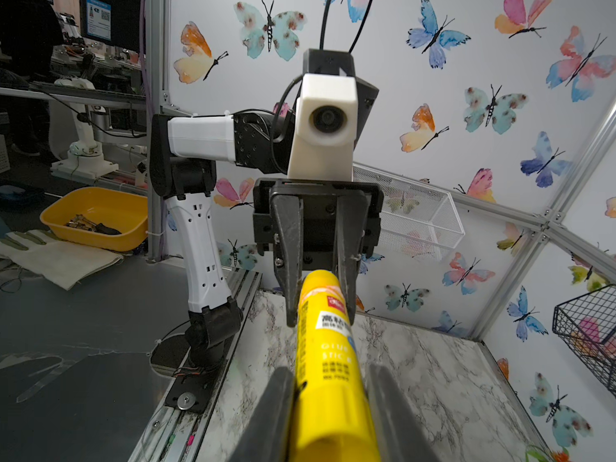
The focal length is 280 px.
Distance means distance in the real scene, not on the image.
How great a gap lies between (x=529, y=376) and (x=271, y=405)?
918 mm

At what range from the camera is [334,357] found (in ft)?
0.288

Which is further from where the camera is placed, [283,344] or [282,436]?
[283,344]

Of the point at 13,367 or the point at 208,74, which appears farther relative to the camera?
the point at 208,74

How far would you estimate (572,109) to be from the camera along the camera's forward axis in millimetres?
623

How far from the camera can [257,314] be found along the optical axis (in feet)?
2.398

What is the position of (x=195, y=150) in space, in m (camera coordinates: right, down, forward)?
(-0.162, -0.109, 0.412)

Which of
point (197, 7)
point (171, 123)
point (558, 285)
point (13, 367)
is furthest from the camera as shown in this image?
point (558, 285)

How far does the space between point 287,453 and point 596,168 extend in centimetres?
93.7

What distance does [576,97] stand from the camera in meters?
0.612

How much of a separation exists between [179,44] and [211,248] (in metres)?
0.435

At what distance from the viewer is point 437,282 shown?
2.782 ft

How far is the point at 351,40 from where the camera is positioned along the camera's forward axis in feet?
2.021

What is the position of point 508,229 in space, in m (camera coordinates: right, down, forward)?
(0.577, -0.002, 0.753)

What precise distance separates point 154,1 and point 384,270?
82.1 centimetres

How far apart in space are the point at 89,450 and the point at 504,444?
78.6cm

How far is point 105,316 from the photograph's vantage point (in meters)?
0.626

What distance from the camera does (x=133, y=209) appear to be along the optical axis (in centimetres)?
85.0

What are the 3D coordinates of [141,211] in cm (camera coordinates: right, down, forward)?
(-48.9, -5.3, 84.6)

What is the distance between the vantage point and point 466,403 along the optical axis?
0.651 meters

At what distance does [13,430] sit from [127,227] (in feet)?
1.618

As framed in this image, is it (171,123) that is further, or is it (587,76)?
(587,76)

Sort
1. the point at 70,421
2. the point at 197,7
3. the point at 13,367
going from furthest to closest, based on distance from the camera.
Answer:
the point at 197,7, the point at 13,367, the point at 70,421
